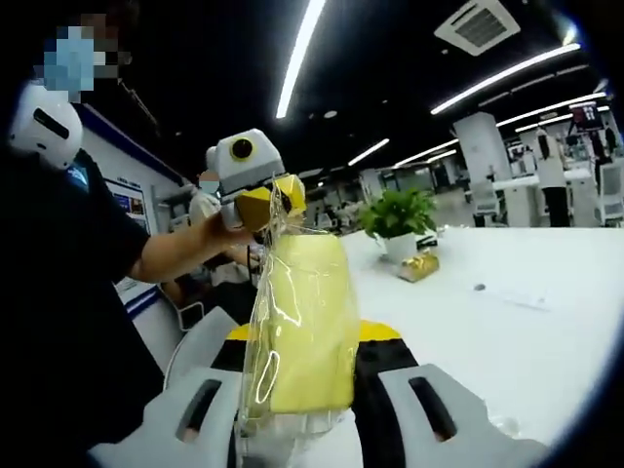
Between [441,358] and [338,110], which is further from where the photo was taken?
[338,110]

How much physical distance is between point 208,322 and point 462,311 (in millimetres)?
617

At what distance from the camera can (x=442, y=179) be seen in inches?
182.16

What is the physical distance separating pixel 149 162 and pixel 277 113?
1.99 meters

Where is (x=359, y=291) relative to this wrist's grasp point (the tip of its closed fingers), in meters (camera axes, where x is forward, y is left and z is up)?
(0.597, -0.157, -0.164)

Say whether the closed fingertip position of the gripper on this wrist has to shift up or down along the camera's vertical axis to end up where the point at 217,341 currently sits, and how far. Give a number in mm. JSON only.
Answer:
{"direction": "down", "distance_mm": 201}

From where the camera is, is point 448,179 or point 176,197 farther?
point 448,179

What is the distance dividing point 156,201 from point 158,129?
3.685ft

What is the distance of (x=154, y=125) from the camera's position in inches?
78.21

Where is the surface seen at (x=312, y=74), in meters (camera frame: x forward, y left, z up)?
(2.232, 0.015, 2.164)

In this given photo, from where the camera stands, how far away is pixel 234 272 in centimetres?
123.4

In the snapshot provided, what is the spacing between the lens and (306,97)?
271.0 centimetres

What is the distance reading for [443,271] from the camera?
61.6 cm

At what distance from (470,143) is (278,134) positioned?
463.9 centimetres

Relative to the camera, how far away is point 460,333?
30.7 centimetres

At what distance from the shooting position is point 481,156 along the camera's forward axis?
354.6cm

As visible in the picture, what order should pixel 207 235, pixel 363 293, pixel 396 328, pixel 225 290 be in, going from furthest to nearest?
pixel 225 290 → pixel 363 293 → pixel 396 328 → pixel 207 235

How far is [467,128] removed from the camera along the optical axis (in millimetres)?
3637

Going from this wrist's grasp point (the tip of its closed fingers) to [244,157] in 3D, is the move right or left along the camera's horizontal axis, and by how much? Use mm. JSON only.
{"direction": "left", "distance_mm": 85}

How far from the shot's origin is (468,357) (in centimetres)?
23.8

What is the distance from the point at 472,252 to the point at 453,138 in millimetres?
5341

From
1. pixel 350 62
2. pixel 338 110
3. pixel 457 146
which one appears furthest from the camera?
pixel 457 146

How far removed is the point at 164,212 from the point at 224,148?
285.6 cm

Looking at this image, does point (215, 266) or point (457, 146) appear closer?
point (215, 266)

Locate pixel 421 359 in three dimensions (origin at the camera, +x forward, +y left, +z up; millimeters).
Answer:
(298, -207, -244)

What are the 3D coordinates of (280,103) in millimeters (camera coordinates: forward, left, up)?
(2313, 437, 1684)

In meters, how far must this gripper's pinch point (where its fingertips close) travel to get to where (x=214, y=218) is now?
0.21
